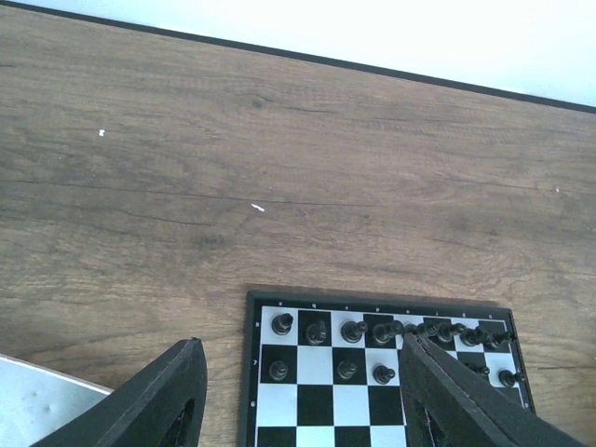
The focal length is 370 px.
Along the approach direction, how far is the board at (313, 409) past the fingertips?
0.138 metres
alignment move for the board at (313, 409)?
0.009 metres to the right, then 0.193 metres down
In the direction the gripper is pointing, how far off is the black pawn at (282, 321)?
0.185 metres
Exercise: find the lateral displacement from the fingertips to the black pawn at (282, 321).
0.018 metres to the left
